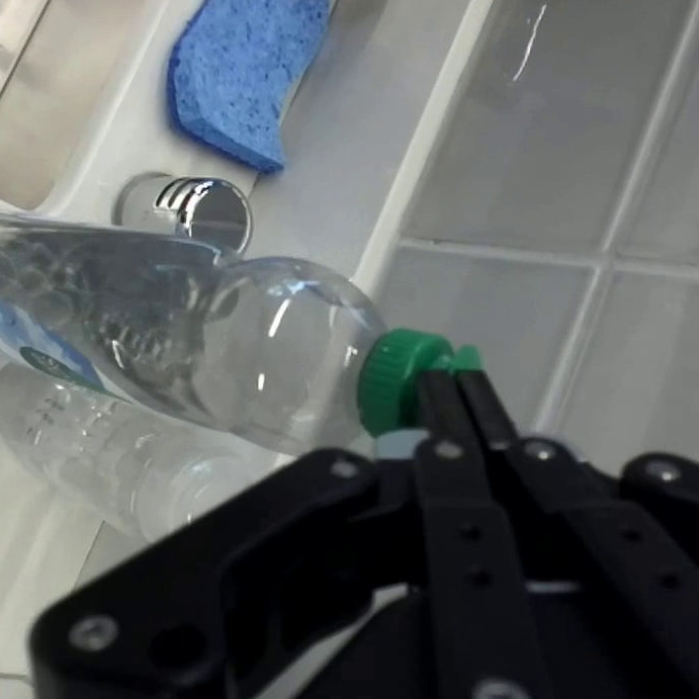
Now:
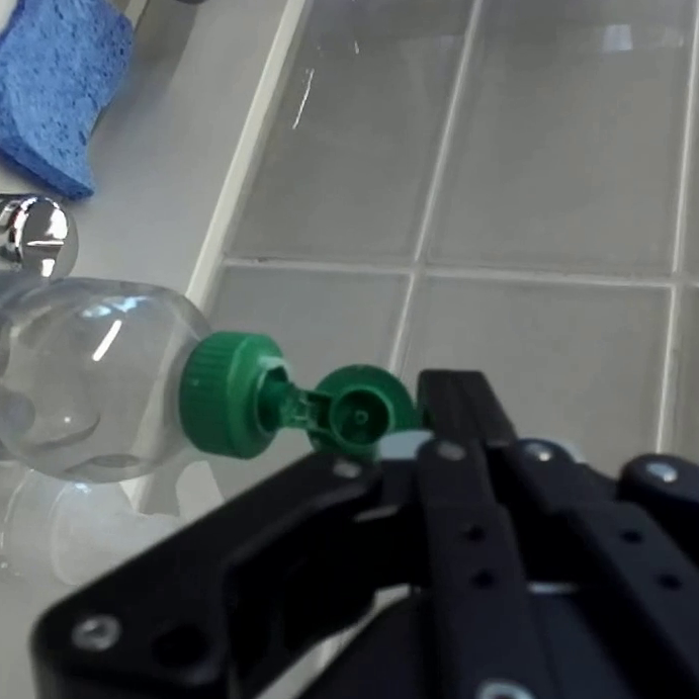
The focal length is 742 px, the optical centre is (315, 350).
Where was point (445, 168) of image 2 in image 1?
[659, 134]
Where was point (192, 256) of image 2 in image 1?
[364, 236]
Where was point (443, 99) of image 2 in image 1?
[670, 44]
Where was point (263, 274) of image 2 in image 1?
[436, 257]
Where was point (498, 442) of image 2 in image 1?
on the gripper
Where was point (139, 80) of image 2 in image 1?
[339, 42]
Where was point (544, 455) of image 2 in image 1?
on the gripper
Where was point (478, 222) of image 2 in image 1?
[692, 203]
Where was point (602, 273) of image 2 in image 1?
out of view
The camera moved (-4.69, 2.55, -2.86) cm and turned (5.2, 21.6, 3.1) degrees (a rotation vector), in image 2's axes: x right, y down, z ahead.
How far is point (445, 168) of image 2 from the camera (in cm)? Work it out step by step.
In image 1: (659, 134)
Lens distortion: small
Without the rotation = (659, 134) rotated by (-5.2, -21.6, -3.1) degrees = (345, 212)
Shift in x = 345 - 445 = -100 px
Pixels from centre = 345 - 315 = 30 px
Depth = (focal length × move right - pixels from centre × move ahead) / shift = (742 × (-4.69) - 30 × (-2.86)) / (-100) = (-3479.98 - (-85.8)) / (-100) = -3394.18 / (-100) = 33.9 cm
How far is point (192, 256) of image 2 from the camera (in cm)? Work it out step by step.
In image 1: (364, 236)
Lens distortion: small
Without the rotation = (364, 236) rotated by (-5.2, -21.6, -3.1) degrees = (73, 306)
Shift in x = 73 - 192 = -119 px
Pixels from centre = 73 - 315 = -242 px
Depth = (focal length × move right - pixels from centre × move ahead) / shift = (742 × (-4.69) - (-242) × (-2.86)) / (-119) = (-3479.98 - 692.12) / (-119) = -4172.1 / (-119) = 35.1 cm
